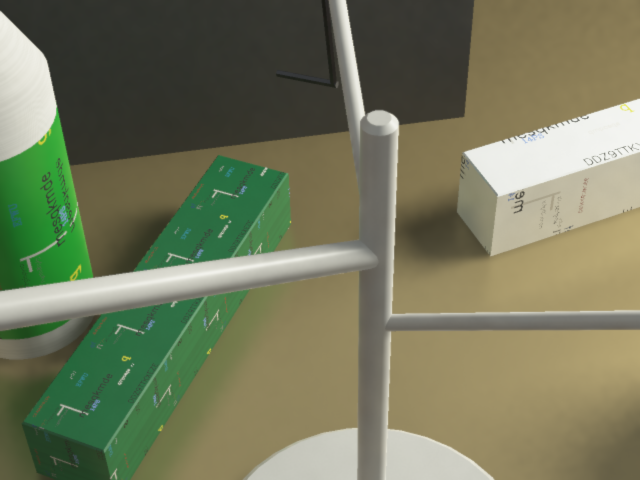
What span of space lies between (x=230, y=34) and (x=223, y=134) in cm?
7.0

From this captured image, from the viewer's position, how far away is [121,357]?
1.800 ft

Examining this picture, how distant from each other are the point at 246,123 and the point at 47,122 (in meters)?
0.194

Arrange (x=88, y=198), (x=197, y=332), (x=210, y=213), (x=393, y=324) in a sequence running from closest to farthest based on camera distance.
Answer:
(x=393, y=324), (x=197, y=332), (x=210, y=213), (x=88, y=198)

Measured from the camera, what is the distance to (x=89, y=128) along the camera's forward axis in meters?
0.688

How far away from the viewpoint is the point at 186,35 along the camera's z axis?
65.6cm

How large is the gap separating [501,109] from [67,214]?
11.52 inches

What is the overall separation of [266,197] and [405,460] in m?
0.163

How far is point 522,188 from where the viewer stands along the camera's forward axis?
61.8 centimetres

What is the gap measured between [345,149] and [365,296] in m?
0.333

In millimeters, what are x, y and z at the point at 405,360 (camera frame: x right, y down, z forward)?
(42, 59, 594)

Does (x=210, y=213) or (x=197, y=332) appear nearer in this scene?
(x=197, y=332)

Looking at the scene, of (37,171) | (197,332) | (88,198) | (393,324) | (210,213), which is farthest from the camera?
(88,198)

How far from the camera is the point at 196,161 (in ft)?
2.311

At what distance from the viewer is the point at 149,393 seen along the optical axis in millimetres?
541

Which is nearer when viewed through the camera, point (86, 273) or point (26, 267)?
point (26, 267)

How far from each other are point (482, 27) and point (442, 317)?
0.451 metres

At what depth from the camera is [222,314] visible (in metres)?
0.601

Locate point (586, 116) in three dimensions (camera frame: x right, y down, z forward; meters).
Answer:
(0.145, -0.067, 0.658)

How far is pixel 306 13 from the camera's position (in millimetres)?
659

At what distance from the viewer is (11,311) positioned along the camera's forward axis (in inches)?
11.39

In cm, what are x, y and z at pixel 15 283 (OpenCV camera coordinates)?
(-14.2, 2.0, 56.2)
